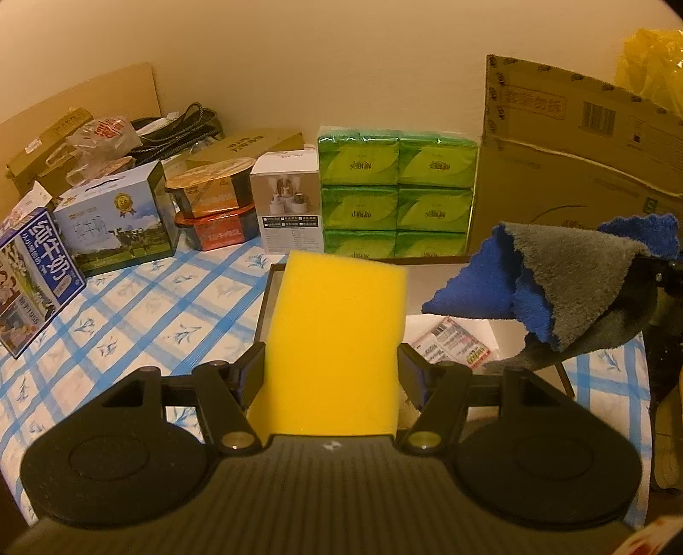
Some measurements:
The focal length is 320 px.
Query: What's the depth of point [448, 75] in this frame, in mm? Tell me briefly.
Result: Point [448, 75] sits 803 mm from the camera.
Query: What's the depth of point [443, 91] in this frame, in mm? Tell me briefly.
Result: Point [443, 91] sits 841 mm from the camera.
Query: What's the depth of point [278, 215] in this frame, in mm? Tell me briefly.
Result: Point [278, 215] sits 599 mm from the camera.
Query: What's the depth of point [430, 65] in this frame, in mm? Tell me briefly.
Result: Point [430, 65] sits 806 mm from the camera.
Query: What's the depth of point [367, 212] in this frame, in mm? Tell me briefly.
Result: Point [367, 212] sits 541 mm from the camera.
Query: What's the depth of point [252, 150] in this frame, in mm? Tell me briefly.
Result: Point [252, 150] sits 988 mm from the camera.
